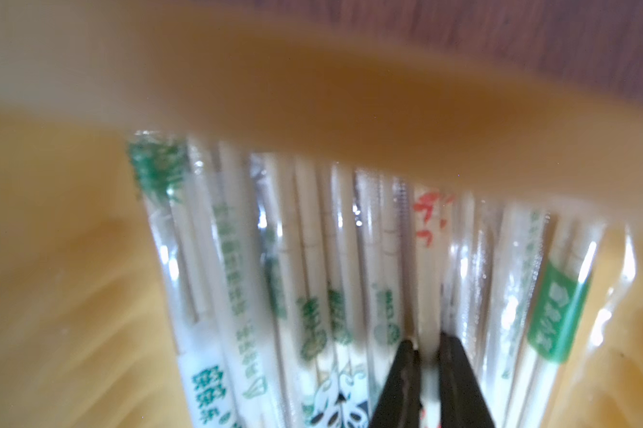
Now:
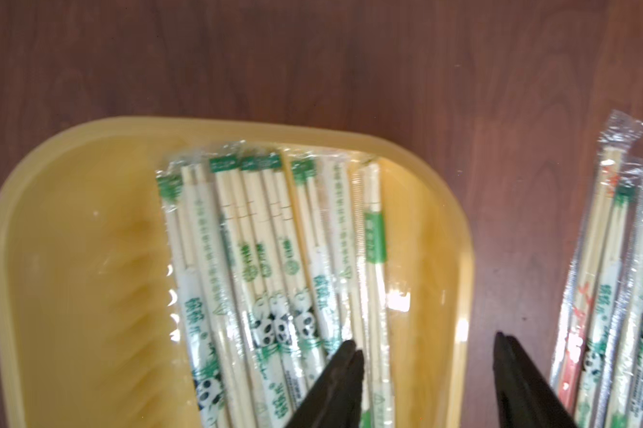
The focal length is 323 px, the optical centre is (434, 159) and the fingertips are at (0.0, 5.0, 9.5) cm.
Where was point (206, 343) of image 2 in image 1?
out of view
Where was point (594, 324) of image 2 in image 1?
out of view
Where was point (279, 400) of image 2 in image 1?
out of view
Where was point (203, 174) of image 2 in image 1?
[232, 152]
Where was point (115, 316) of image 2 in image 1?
[76, 391]
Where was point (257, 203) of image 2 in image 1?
[342, 220]
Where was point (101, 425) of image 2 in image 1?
out of view
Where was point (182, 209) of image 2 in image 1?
[188, 218]
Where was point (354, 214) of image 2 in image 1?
[538, 269]
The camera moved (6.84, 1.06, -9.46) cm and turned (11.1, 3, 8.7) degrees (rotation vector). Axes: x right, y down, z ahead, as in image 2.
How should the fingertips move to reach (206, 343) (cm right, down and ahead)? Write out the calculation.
Same point in image 1: out of view, so can't triangulate
Depth by eye ≈ 17.4 cm
Right of the camera ≈ -12.3 cm
Down from the camera ≈ 9.3 cm
From the fingertips = (right, down, depth) - fingertips = (-12.3, 9.3, 17.4) - (0.0, 5.0, 9.5) = (-12.3, 4.3, 7.9) cm
Would closing now pinch that exact spot? no
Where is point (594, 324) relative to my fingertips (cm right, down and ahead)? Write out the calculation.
Same point in image 1: out of view, so can't triangulate
Depth by eye ≈ 21.0 cm
Right of the camera ≈ 10.4 cm
Down from the camera ≈ 10.1 cm
From the fingertips = (right, down, depth) - fingertips = (10.4, 10.1, 21.0) - (0.0, 5.0, 9.5) = (10.4, 5.1, 11.5) cm
Would closing now pinch that exact spot? no
